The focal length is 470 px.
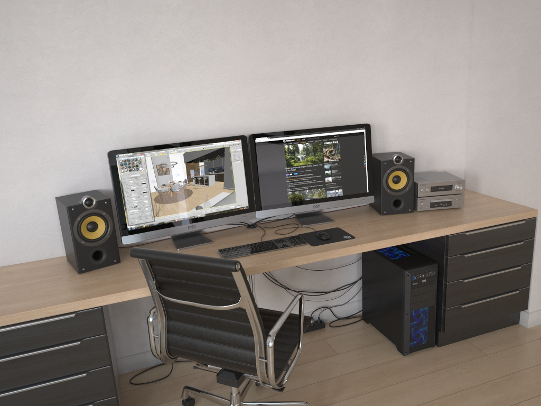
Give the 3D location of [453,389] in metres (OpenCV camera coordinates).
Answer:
(0.93, 0.94, 2.37)

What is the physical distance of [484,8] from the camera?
9.28 ft

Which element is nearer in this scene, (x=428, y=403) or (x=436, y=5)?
(x=428, y=403)

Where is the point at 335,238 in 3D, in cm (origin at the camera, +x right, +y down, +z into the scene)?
(33, 18, 242)

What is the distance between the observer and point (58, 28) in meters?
2.17

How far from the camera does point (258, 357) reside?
176 cm

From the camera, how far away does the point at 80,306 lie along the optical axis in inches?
75.2

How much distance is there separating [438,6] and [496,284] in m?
1.69

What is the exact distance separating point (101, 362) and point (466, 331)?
2036 mm

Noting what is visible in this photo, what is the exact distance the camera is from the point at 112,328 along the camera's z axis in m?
2.60

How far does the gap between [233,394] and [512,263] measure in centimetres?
176

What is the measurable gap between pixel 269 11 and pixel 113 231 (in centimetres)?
139

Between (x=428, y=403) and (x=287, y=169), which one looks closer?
(x=428, y=403)

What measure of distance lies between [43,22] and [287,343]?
1.82 meters

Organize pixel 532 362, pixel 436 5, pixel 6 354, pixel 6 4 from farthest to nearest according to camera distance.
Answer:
pixel 436 5 → pixel 532 362 → pixel 6 4 → pixel 6 354

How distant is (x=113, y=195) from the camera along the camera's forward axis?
7.98 feet

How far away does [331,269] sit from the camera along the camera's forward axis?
3.01m

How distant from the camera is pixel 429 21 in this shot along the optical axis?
2.83m

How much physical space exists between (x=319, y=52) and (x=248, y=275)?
1.33m

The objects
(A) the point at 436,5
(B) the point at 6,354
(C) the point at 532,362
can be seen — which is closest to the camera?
(B) the point at 6,354

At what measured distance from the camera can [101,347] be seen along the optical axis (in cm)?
198

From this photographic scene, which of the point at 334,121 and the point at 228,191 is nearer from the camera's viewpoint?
the point at 228,191

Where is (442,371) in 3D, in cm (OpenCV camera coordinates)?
(92, 90, 251)
